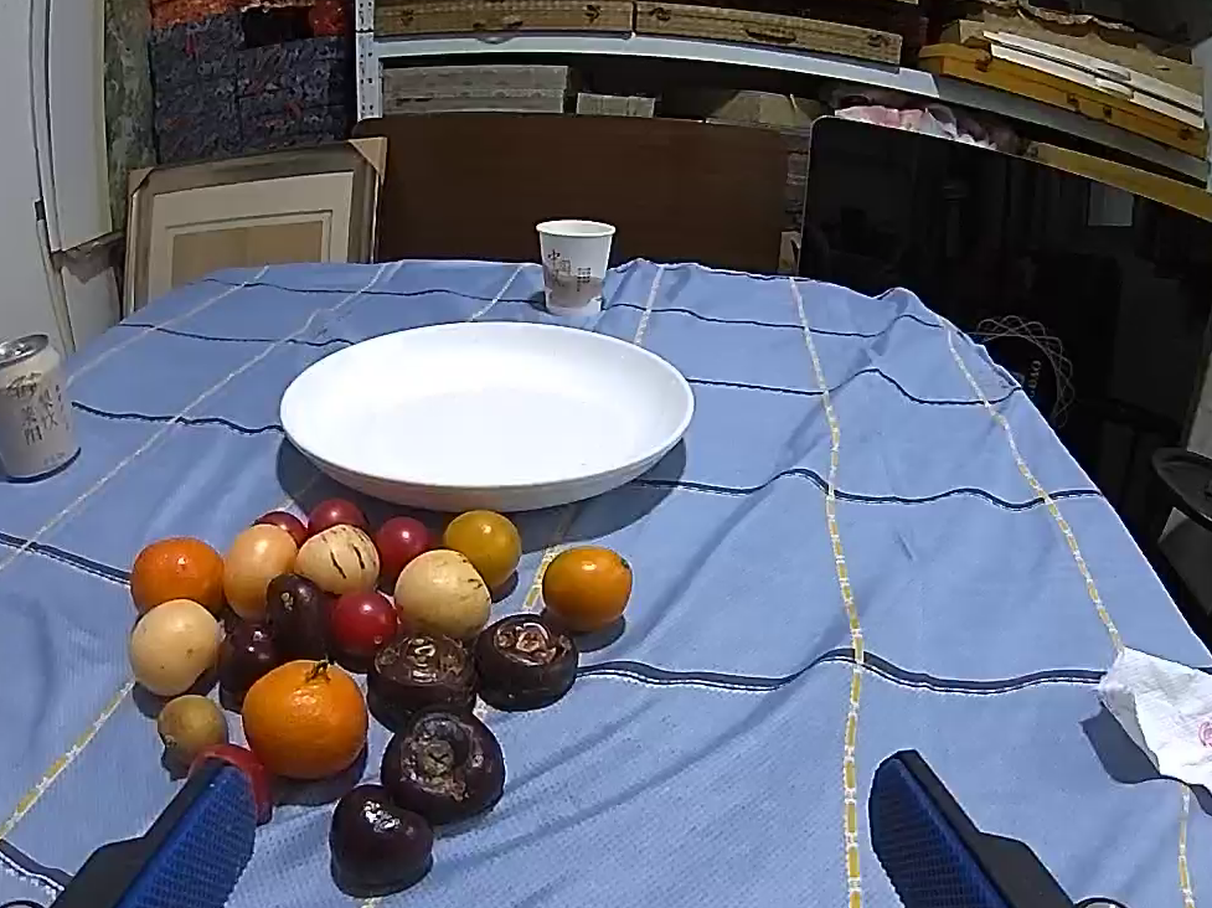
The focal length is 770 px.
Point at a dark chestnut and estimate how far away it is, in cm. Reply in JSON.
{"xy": [524, 661], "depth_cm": 29.8}
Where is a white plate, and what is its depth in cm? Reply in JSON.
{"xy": [462, 414], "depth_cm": 50.7}
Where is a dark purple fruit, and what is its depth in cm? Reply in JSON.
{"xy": [441, 767], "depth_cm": 25.3}
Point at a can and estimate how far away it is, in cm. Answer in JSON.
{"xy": [27, 409], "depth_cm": 41.7}
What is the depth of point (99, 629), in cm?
32.5
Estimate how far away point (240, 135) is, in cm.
150.2
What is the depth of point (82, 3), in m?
1.121
